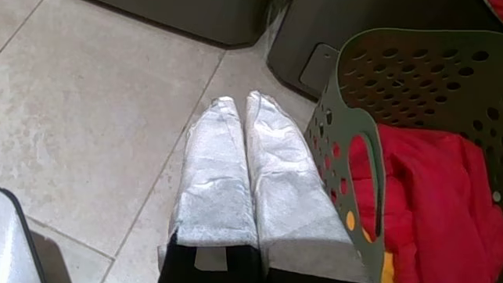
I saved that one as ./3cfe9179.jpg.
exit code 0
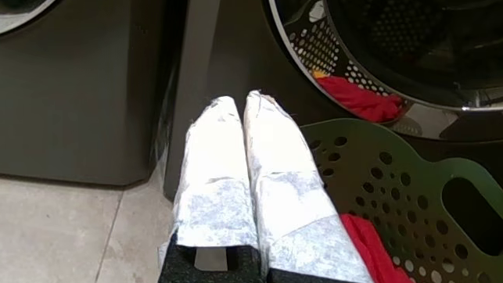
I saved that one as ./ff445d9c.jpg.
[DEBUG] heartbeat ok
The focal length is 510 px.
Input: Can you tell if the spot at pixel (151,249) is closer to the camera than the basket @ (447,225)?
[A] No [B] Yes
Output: A
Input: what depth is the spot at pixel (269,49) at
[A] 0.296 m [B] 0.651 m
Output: B
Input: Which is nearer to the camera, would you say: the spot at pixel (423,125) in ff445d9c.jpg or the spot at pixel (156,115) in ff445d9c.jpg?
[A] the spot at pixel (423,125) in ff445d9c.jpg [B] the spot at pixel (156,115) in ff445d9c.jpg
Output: A
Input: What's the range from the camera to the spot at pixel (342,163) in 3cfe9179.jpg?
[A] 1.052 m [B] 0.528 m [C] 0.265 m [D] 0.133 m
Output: B
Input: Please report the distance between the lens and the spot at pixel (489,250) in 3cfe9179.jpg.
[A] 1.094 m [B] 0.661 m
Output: B
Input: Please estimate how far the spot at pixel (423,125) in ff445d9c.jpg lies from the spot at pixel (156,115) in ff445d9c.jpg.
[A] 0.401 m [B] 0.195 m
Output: A
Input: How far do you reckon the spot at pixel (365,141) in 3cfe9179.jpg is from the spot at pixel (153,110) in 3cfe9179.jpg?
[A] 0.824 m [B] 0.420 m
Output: B
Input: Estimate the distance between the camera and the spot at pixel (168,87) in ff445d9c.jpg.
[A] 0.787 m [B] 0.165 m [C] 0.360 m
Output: A
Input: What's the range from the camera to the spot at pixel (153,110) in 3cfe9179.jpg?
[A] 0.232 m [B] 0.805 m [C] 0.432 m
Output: B
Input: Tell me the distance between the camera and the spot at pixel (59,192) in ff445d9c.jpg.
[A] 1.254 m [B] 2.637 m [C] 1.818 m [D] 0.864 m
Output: D
